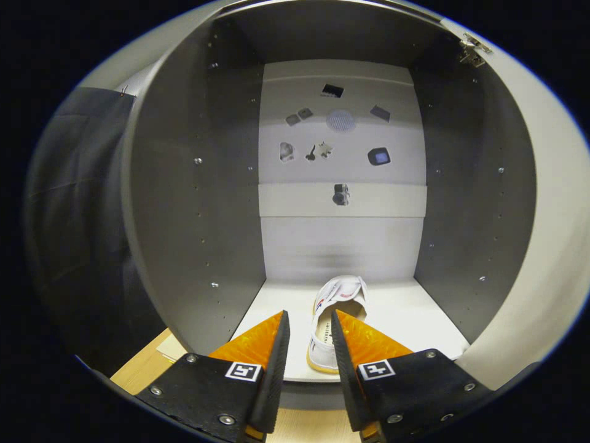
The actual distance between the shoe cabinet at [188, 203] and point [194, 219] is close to 2.2 cm.
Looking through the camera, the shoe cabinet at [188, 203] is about 18.8 cm away.
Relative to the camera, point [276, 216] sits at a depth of 40.5 cm.
